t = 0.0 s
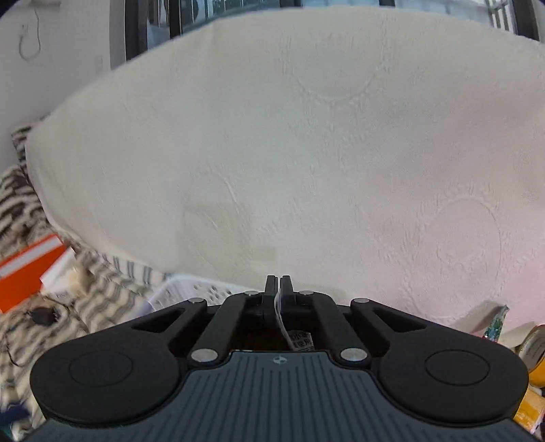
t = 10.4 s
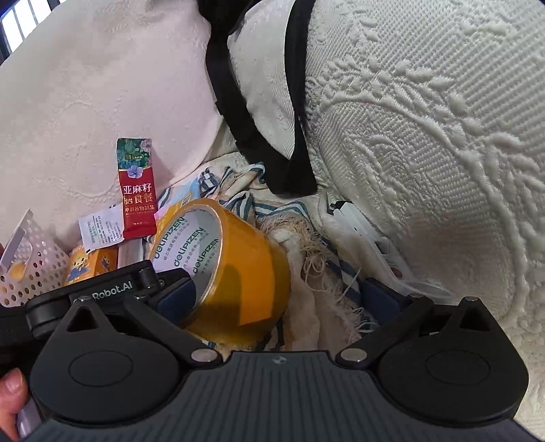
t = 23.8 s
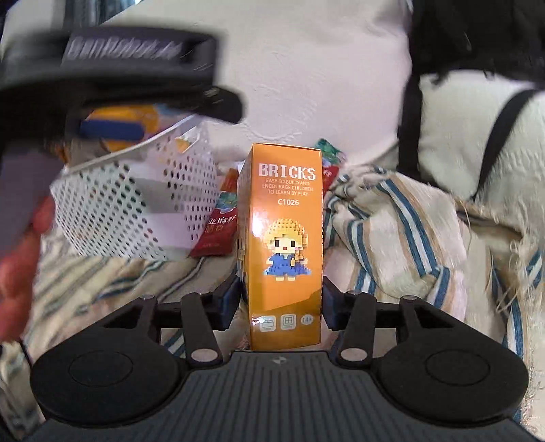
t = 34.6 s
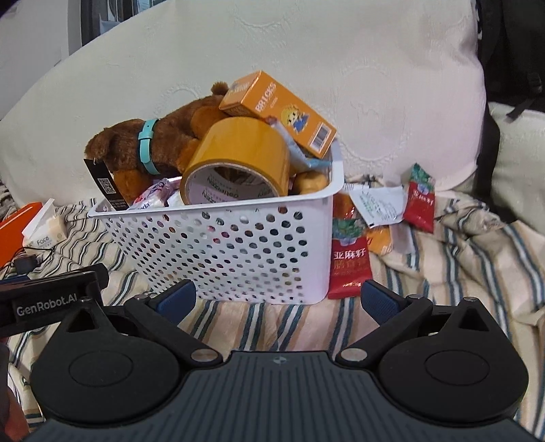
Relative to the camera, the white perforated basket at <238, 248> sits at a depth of 0.238 m.
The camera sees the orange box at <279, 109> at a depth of 0.237 m.
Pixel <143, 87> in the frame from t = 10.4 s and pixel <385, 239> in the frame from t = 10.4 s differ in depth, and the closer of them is pixel <385, 239> in the frame from t = 10.4 s.
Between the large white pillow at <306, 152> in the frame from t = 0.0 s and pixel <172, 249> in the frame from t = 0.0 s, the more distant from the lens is pixel <172, 249> in the frame from t = 0.0 s.
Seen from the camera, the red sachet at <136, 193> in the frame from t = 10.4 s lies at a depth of 0.337 m.
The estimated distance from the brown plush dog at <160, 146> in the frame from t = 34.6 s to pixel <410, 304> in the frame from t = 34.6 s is 0.281 m.
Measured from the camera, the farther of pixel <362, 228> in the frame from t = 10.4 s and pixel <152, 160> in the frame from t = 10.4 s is pixel <152, 160> in the frame from t = 10.4 s.
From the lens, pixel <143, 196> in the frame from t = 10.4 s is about 0.342 m away.
